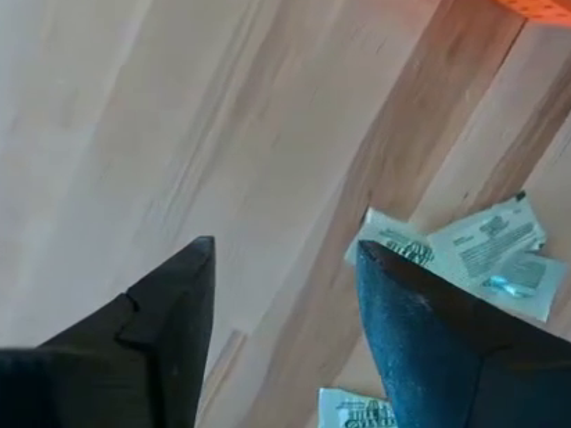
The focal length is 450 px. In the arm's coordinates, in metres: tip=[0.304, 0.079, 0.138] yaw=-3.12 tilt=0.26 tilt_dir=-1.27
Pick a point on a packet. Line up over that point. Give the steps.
Packet: pixel (338, 405)
Where the gripper would land: (289, 194)
Error right in the picture ≈ 0.030 m
Error up in the picture ≈ -0.130 m
Picture right, in the arm's axes = (cos(yaw), sin(yaw)) = (cos(-3.12), sin(-3.12)) = (-1.000, -0.022)
Picture up, in the arm's axes = (-sin(yaw), cos(yaw)) = (0.022, -1.000)
Move = error right * picture right + error up * picture up = 0.030 * (-1.000, -0.022) + (-0.130) * (0.022, -1.000) = (-0.033, 0.129) m
New position = tip + move = (0.304, 0.079) + (-0.033, 0.129) = (0.271, 0.208) m
Distance to move = sqrt((-0.033)^2 + 0.129^2) = 0.133 m
Lined up to begin with (within 0.02 m)? 0.133 >= 0.02, so no
